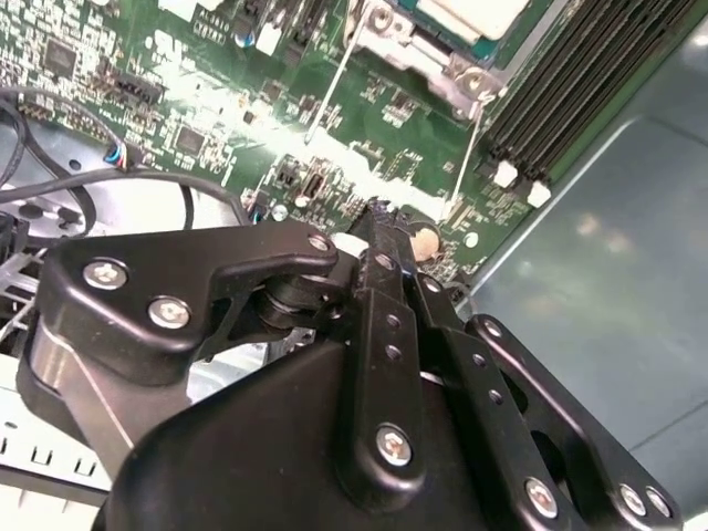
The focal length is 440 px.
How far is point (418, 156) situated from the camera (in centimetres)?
20.7

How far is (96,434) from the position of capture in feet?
0.207

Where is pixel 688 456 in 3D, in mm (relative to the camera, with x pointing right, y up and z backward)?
(88, -51, -114)

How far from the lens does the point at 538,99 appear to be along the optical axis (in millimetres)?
191

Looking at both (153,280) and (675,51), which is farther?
(675,51)

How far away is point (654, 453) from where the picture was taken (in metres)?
0.122

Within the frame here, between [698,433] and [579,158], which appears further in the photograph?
[579,158]

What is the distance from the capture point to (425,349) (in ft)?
0.350

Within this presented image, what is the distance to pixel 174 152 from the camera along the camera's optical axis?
0.667 ft

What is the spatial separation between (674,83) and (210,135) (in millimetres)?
198

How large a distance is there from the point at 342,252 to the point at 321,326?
2.7 cm

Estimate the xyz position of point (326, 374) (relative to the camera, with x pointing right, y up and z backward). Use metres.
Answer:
(-0.004, -0.020, -0.078)

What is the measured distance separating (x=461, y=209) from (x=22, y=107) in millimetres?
207

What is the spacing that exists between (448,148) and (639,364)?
0.118 m

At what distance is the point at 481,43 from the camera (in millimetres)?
175

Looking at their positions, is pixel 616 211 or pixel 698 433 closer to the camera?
pixel 698 433

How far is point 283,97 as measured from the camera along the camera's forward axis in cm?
19.1

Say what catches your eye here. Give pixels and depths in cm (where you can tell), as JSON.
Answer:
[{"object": "cpu", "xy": [470, 14]}, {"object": "green board", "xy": [200, 100], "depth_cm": 19.1}]
